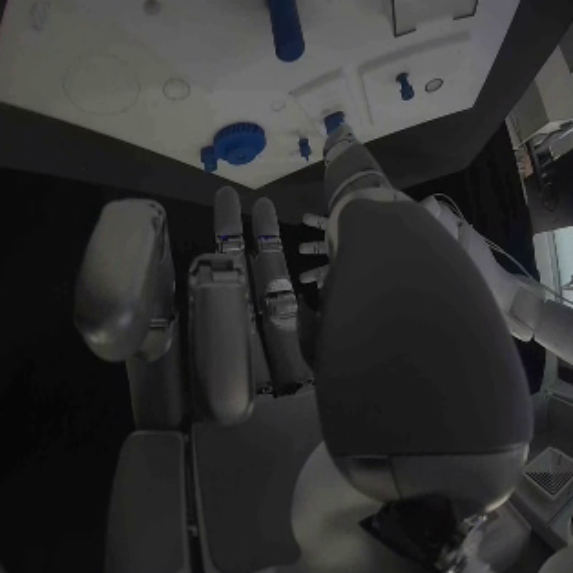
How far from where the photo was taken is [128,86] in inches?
5.59

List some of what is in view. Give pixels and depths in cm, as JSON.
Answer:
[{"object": "peg", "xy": [287, 17], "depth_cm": 9.4}]

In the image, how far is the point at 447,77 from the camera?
0.608 ft

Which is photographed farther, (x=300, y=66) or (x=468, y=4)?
(x=300, y=66)

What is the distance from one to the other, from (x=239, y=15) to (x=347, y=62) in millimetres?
108

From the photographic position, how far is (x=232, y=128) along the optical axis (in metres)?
0.228

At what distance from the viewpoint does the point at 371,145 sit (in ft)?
1.100

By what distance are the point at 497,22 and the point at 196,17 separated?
0.254 meters

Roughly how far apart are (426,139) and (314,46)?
305 mm

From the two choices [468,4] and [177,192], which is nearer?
[468,4]

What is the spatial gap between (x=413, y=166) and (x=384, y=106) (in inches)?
11.94

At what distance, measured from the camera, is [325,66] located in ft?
0.567

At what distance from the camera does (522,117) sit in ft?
2.818

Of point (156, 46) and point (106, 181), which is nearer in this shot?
point (156, 46)

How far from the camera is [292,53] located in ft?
0.335

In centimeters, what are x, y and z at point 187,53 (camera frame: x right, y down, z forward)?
(-7.0, -12.0, 12.6)

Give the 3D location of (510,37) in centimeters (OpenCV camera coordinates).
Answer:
(22.3, -19.7, 12.5)

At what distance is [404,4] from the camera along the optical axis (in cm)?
9.9
